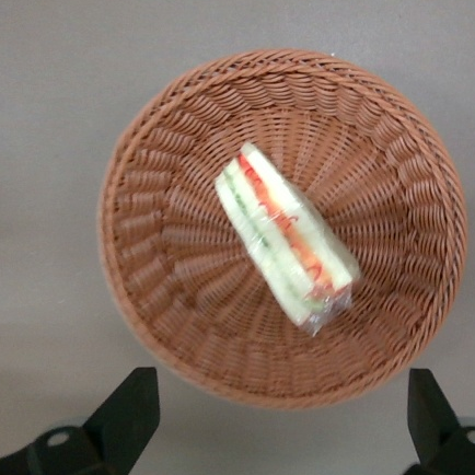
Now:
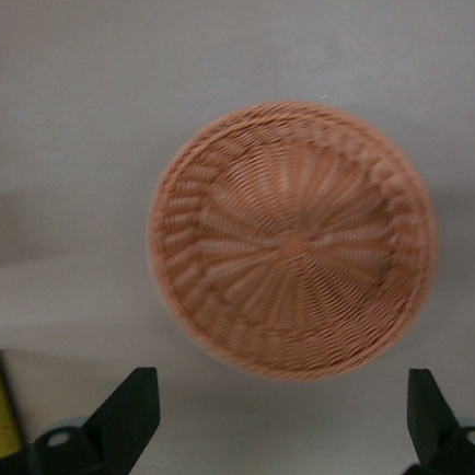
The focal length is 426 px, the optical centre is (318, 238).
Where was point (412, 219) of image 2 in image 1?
[435, 212]
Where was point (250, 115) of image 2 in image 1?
[237, 65]
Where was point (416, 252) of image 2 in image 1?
[438, 253]
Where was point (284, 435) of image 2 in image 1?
[261, 470]
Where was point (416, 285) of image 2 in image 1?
[438, 295]
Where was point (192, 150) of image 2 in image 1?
[159, 108]
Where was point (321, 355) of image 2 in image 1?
[312, 377]
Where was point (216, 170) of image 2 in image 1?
[191, 139]
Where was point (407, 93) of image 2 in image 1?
[436, 56]
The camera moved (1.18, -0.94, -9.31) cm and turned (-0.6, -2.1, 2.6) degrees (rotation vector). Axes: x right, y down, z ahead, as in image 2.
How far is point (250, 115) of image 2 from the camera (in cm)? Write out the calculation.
Match in image 1: (237, 65)
Lens distortion: small
Without the rotation = (237, 65) rotated by (0.6, 2.1, -2.6) degrees = (245, 64)
Disparity in y = 64 - 115 = -51 px
Pixels from centre = 64 - 238 = -174 px
Depth = (focal length * move down - pixels from centre * move ahead) / disparity = (426 * (-0.94) - (-174) * (-9.31)) / (-51) = (-400.44 - 1619.94) / (-51) = -2020.38 / (-51) = 39.6 cm
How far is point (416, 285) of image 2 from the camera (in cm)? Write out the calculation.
Match in image 1: (438, 295)
Lens distortion: small
Without the rotation = (438, 295) rotated by (0.6, 2.1, -2.6) degrees = (457, 285)
Disparity in x = 457 - 416 = 41 px
Pixels from centre = 457 - 318 = 139 px
Depth = (focal length * move right - pixels from centre * move ahead) / disparity = (426 * 1.18 - 139 * (-9.31)) / 41 = (502.68 - (-1294.09)) / 41 = 1796.77 / 41 = 43.8 cm
